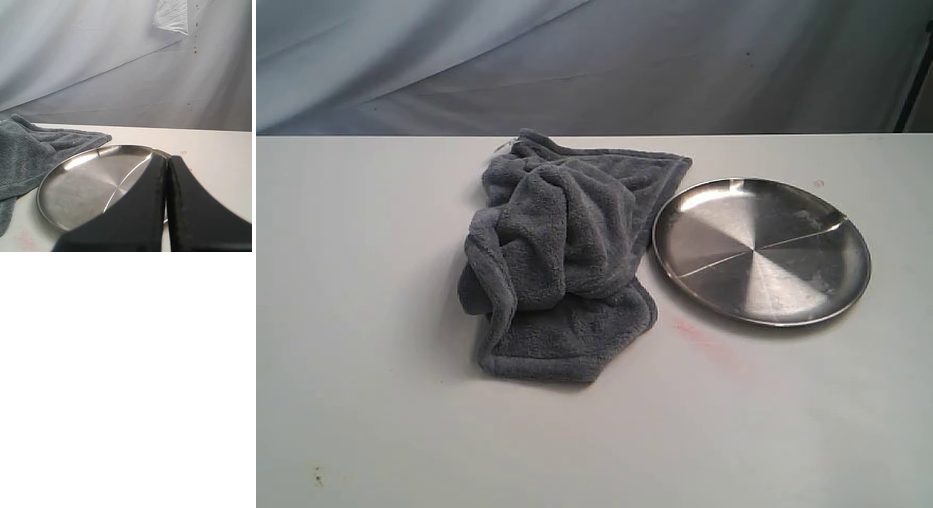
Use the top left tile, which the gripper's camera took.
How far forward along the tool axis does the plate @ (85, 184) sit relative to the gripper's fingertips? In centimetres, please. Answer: Approx. 30.2cm.
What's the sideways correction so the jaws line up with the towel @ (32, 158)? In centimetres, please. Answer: 24.1cm to the left.
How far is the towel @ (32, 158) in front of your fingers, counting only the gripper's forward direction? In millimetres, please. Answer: Approx. 329mm.
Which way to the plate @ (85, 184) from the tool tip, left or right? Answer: Left.
